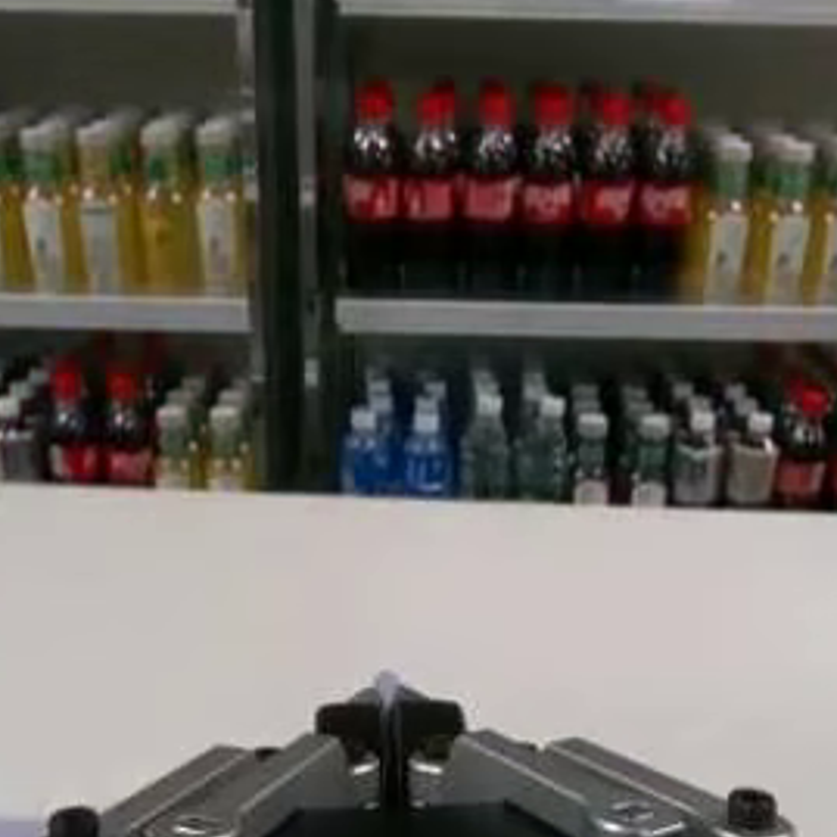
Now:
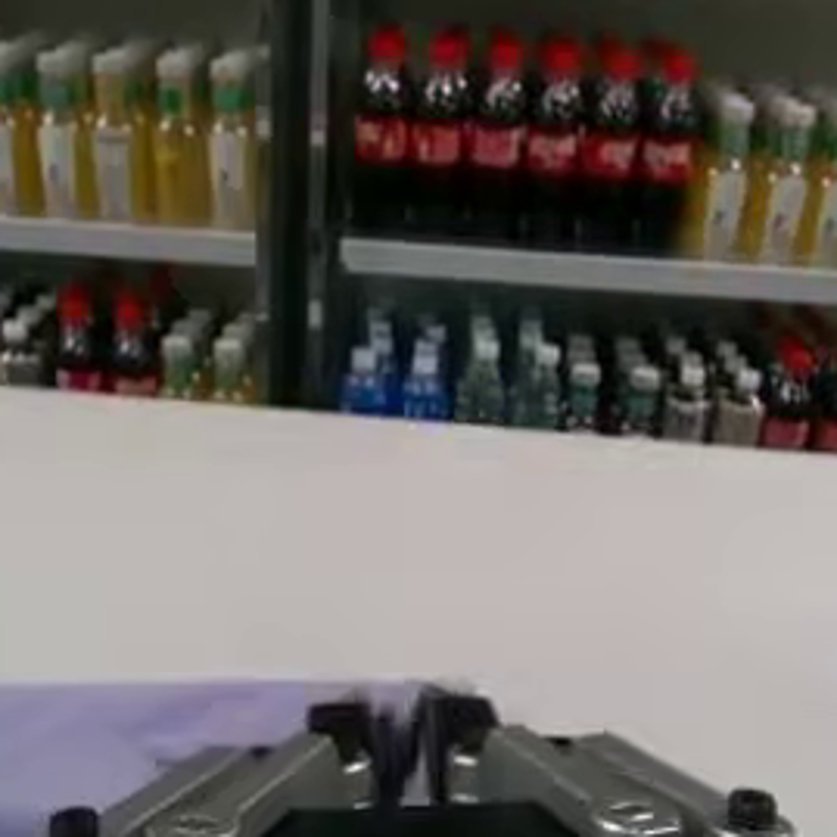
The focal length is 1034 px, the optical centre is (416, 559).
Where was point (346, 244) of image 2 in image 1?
[341, 304]
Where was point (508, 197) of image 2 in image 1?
[504, 249]
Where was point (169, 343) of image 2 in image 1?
[164, 413]
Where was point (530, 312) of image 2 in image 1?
[532, 364]
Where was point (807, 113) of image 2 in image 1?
[805, 150]
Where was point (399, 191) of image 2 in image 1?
[393, 248]
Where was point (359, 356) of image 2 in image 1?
[358, 416]
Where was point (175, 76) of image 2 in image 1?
[161, 144]
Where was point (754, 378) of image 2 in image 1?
[766, 420]
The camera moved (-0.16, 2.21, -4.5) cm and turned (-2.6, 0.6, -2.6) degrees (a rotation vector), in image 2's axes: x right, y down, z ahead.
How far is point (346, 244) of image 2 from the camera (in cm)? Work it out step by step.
In image 1: (341, 304)
Lens distortion: small
Without the rotation = (341, 304) rotated by (2.6, -0.6, 2.6) degrees = (342, 250)
Shift in y = 250 - 244 = 6 px, too small to triangulate
Depth: about 130.0 cm
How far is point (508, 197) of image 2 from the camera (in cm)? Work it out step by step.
In image 1: (504, 249)
Lens distortion: small
Without the rotation = (504, 249) rotated by (2.6, -0.6, 2.6) degrees = (510, 202)
Shift in y = 202 - 197 = 5 px, too small to triangulate
Depth: about 131.6 cm
